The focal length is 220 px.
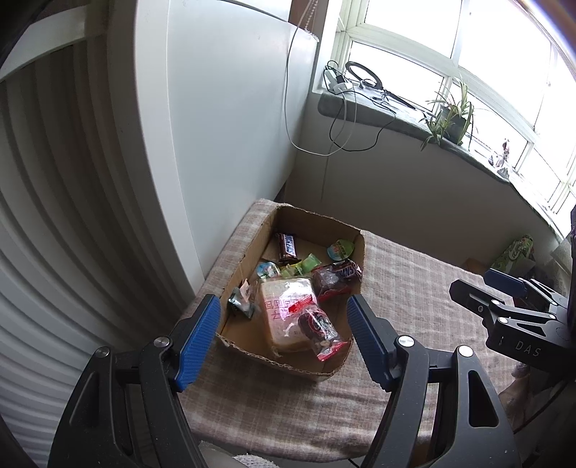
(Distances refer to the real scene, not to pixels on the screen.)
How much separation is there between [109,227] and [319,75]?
0.794 m

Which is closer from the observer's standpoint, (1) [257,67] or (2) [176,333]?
(2) [176,333]

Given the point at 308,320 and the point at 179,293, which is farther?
the point at 179,293

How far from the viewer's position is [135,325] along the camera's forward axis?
0.359m

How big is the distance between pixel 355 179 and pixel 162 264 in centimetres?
71.4

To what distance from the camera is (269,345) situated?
0.831 feet

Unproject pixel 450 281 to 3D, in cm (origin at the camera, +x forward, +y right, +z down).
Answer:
(40.8, 39.2, 9.9)

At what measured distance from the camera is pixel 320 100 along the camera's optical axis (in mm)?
625

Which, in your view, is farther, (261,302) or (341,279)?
(341,279)

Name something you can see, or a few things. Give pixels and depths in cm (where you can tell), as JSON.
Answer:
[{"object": "window", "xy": [425, 54]}, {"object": "cupboard", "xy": [223, 119], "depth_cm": 25.4}]

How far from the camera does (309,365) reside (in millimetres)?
272

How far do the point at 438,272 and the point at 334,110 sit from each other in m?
0.580

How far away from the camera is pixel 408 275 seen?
0.407 m

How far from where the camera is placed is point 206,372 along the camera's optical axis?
248 mm

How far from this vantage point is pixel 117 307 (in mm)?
304

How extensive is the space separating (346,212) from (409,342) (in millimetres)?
863

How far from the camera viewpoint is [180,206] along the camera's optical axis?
0.746 feet

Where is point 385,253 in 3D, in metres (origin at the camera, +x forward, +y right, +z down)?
(0.436, 0.216, 0.032)
